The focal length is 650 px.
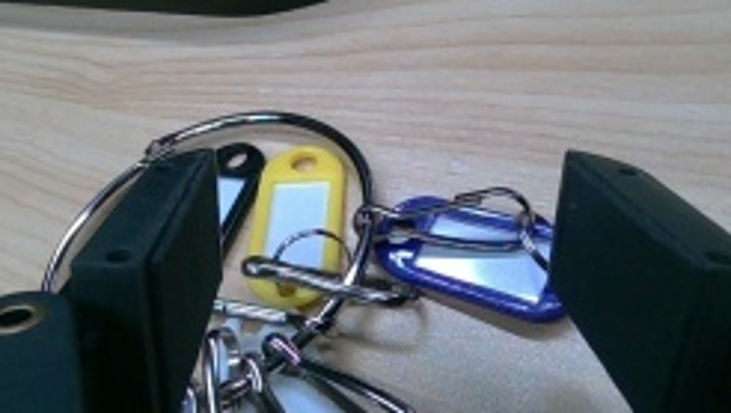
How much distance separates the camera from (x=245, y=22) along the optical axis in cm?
21.8

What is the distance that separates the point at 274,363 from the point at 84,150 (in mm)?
111

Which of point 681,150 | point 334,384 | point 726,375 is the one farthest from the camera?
point 681,150

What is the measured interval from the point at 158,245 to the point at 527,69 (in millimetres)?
128

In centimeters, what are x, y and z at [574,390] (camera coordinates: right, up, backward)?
(3.9, -3.4, -12.5)

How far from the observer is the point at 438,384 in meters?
0.131

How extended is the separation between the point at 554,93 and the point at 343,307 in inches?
3.03

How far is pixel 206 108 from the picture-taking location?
0.197 meters

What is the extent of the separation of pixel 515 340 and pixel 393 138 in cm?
6.4

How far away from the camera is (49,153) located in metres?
0.203

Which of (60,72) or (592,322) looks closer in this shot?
(592,322)

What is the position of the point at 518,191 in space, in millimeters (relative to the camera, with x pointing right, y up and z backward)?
(35, 4, -153)

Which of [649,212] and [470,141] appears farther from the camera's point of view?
[470,141]

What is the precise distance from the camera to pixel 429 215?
14.7 cm

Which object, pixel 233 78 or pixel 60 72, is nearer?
pixel 233 78

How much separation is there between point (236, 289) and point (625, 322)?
0.095 metres

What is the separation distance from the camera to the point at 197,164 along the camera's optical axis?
0.093 m

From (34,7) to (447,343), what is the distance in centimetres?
23.1

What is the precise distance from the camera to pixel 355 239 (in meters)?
0.152

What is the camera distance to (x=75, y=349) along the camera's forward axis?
61 millimetres

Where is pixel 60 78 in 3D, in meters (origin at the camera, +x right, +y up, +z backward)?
(-0.110, 0.046, -0.227)

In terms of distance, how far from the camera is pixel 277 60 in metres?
0.202

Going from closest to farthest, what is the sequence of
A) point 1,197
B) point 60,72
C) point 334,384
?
1. point 334,384
2. point 1,197
3. point 60,72
